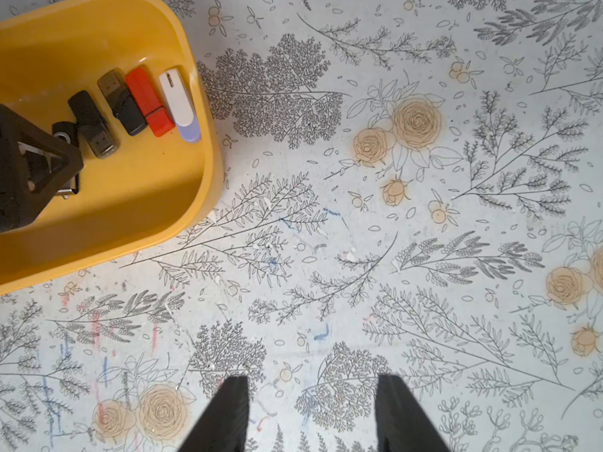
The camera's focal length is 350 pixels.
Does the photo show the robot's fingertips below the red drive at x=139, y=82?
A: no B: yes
B
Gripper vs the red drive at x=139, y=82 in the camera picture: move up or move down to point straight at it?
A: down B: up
B
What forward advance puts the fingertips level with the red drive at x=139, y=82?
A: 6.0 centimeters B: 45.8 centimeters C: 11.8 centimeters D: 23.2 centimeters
D
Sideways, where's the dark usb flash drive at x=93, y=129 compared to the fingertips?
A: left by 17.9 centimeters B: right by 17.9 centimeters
A
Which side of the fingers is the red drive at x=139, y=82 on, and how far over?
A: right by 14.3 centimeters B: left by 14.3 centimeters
B
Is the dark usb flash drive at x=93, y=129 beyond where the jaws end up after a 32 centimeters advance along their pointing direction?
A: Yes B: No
B
